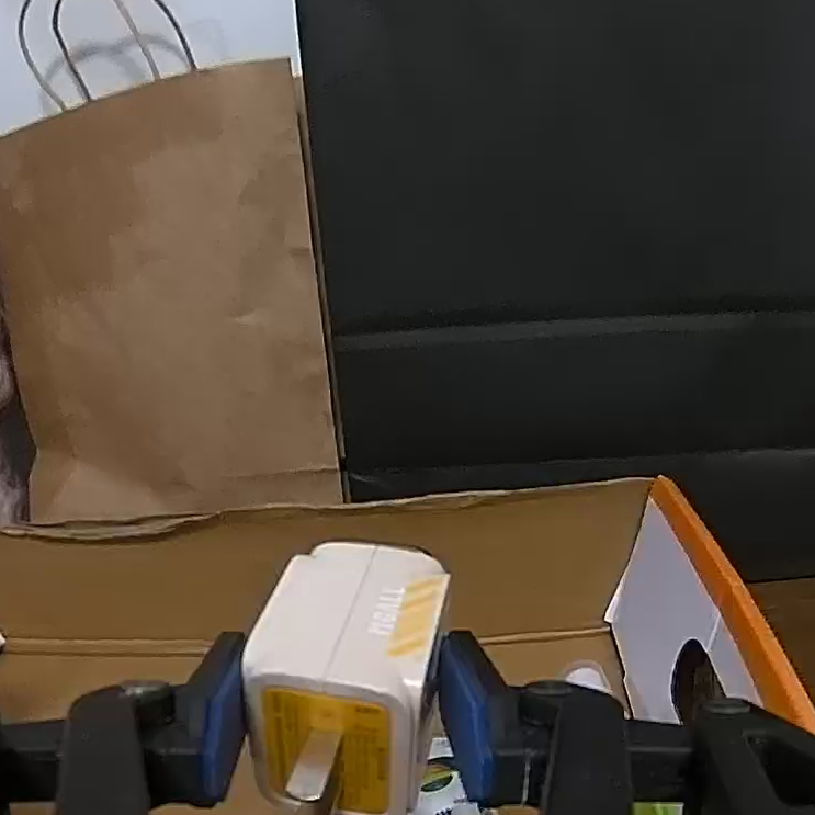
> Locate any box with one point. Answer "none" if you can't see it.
135,592
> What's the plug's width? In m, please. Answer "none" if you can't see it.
About 0.030 m
